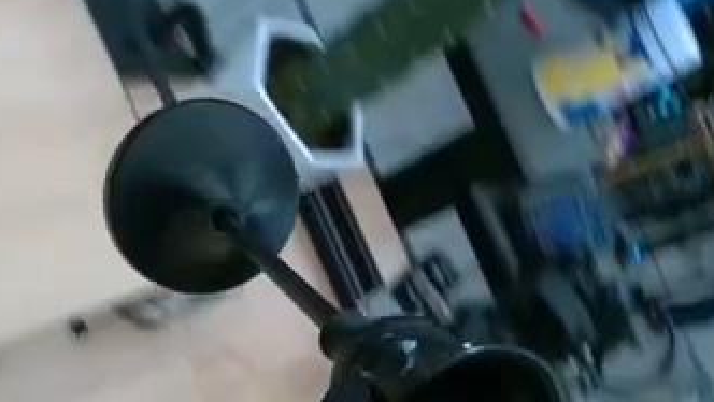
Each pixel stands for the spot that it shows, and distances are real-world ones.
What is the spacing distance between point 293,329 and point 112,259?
34.5 centimetres

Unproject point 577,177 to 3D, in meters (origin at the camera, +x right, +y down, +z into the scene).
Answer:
(0.353, -0.035, 1.168)

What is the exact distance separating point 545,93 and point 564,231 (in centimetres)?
22.8

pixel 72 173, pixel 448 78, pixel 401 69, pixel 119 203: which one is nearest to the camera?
pixel 119 203

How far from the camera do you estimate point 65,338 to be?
48.5 centimetres

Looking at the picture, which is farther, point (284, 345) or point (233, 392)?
point (284, 345)

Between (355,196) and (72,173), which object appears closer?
(72,173)

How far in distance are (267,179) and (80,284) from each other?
0.527 ft

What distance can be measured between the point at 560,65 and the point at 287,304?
2.203 feet

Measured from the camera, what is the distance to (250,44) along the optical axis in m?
0.593

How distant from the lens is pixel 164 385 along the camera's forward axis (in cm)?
53.6

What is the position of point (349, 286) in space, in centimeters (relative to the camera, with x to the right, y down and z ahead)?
(-1.0, 9.7, 77.3)

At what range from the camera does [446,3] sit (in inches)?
20.94

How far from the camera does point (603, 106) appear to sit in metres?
1.150

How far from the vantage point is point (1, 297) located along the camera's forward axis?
0.306m

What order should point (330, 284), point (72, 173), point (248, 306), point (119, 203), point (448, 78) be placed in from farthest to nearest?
point (448, 78), point (330, 284), point (248, 306), point (72, 173), point (119, 203)

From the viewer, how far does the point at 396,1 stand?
555mm

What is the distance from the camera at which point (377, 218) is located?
2.924 feet

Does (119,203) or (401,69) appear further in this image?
(401,69)

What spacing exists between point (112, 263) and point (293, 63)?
0.302m

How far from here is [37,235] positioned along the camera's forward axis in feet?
1.100

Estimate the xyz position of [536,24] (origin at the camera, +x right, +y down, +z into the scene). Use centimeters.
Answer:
(30.6, -30.1, 127.3)

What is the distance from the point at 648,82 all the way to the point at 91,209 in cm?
95.2
